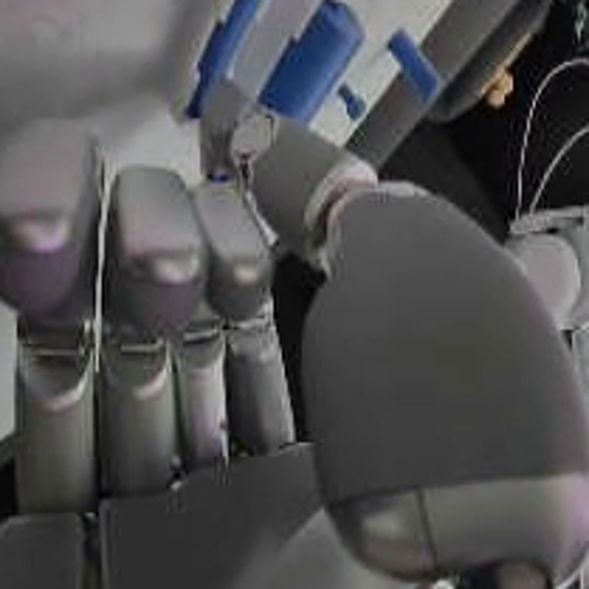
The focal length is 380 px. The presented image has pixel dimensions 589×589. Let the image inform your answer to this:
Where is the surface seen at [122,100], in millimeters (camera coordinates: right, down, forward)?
(-59, -52, 113)

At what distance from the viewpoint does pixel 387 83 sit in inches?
12.60

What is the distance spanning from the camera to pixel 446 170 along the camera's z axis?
241.5 cm

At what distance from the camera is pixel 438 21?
298 millimetres

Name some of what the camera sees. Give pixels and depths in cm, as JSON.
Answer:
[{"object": "blue cylinder", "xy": [308, 60], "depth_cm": 13.1}]

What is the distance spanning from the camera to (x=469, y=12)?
0.355m

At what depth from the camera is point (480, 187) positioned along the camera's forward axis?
2.828 meters

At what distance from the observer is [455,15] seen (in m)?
0.321

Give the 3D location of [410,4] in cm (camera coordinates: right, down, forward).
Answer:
(7.9, -15.4, 21.4)

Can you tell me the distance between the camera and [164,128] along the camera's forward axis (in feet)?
0.468

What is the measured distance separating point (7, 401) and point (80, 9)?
23.3cm

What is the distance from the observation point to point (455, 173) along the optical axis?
8.389ft
